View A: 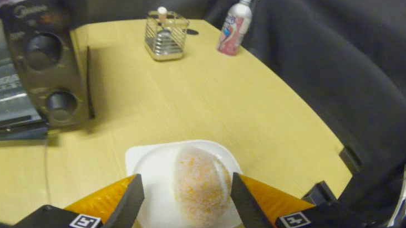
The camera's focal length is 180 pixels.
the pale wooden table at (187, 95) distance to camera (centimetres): 32.7
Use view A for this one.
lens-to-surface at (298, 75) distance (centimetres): 73.1
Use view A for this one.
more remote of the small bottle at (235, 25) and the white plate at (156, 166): small bottle
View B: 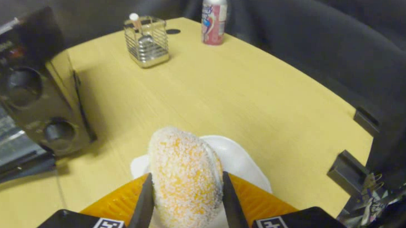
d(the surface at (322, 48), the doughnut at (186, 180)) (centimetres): 78.2
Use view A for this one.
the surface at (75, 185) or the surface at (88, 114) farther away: surface at (88, 114)
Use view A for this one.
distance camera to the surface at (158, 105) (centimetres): 28.8
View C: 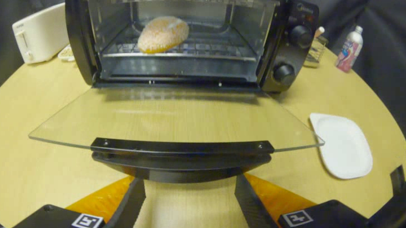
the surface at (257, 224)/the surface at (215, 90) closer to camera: surface at (257, 224)
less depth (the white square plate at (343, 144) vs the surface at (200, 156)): surface at (200, 156)
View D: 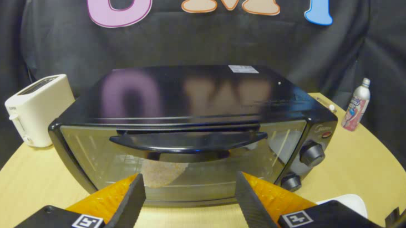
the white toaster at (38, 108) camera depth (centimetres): 28.4
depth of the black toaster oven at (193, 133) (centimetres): 15.2
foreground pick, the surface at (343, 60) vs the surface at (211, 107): surface at (211, 107)
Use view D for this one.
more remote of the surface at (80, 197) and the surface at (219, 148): surface at (80, 197)
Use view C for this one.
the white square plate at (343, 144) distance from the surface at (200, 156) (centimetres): 27.3
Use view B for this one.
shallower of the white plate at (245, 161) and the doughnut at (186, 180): doughnut
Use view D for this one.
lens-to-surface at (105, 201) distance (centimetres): 8.9
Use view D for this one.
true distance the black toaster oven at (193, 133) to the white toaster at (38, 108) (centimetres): 38.5
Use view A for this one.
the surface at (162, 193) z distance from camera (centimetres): 18.4
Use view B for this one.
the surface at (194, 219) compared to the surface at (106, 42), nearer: surface at (194, 219)
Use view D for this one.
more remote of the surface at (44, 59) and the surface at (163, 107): surface at (44, 59)
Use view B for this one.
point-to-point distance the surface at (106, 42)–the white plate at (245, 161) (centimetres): 54.4
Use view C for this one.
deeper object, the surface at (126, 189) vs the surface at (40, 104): surface at (40, 104)
